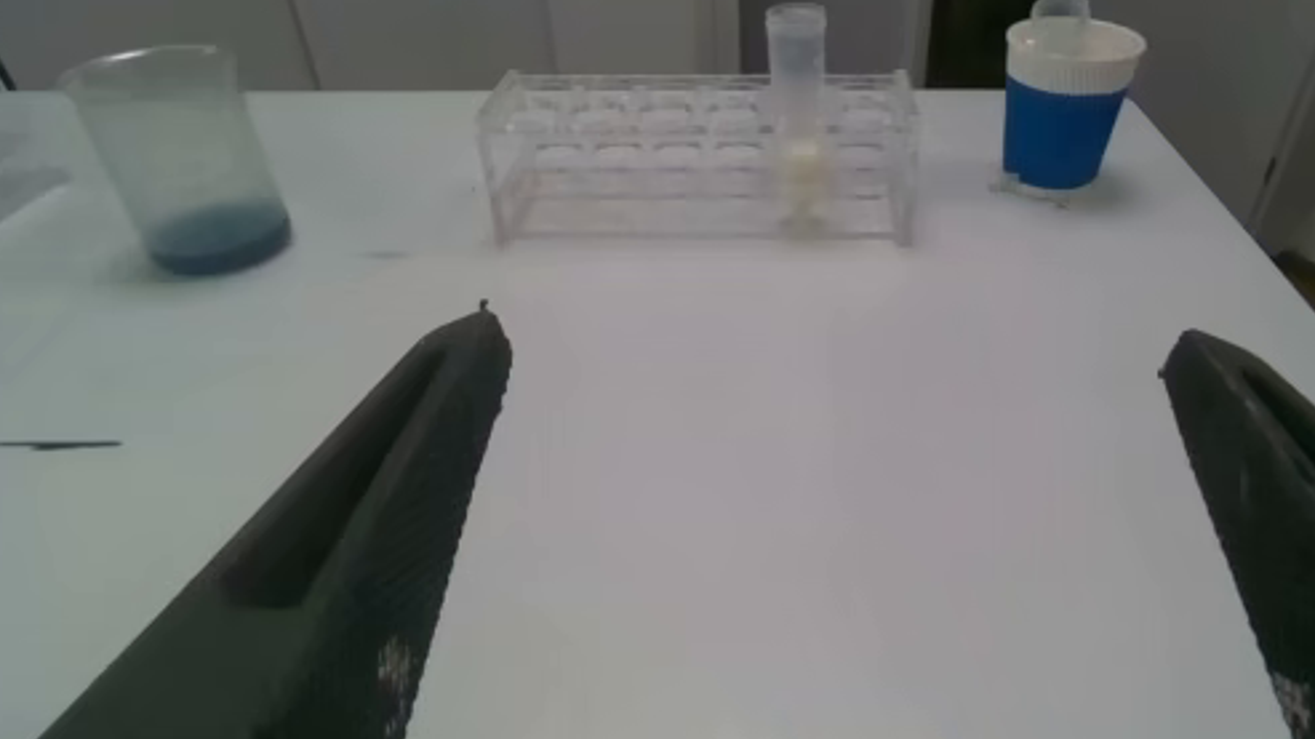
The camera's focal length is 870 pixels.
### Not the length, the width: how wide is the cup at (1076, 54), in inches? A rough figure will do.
3 inches

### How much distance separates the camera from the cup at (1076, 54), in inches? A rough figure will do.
20 inches

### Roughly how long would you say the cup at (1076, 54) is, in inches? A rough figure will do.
4 inches

